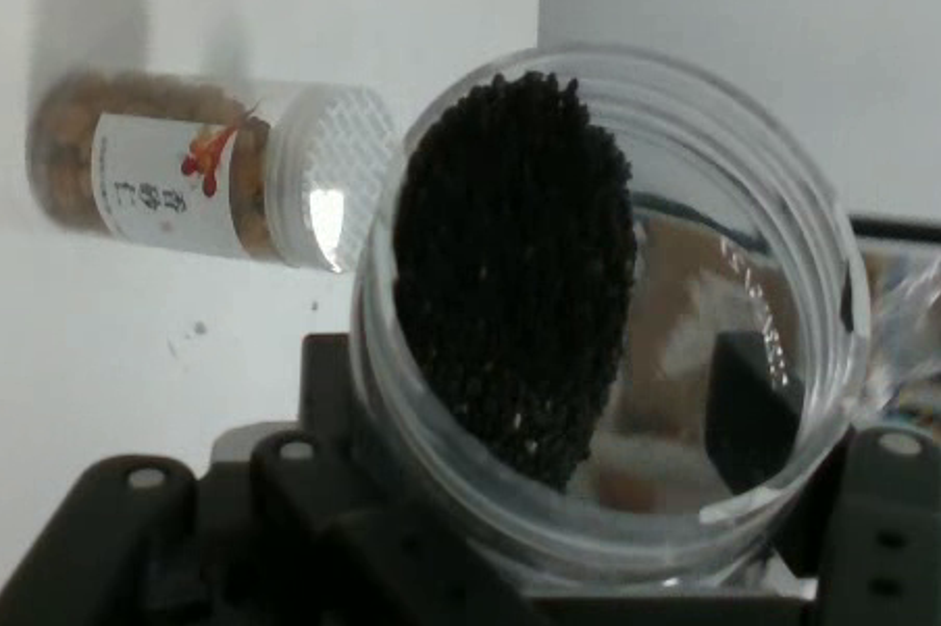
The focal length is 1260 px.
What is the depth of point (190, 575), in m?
0.138
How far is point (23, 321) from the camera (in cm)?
46.0
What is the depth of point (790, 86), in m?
0.974
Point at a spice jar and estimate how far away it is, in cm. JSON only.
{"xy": [205, 165], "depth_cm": 41.1}
